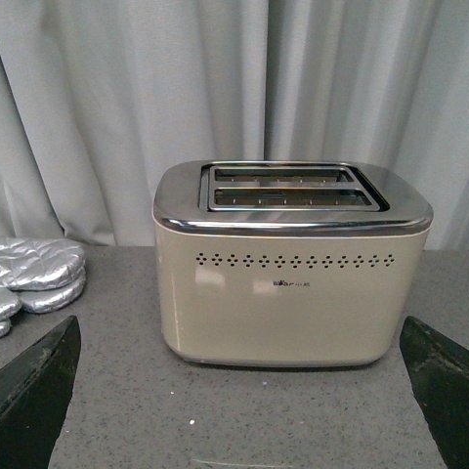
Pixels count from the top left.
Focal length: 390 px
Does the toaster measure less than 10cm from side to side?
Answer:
nope
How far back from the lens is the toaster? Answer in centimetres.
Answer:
33
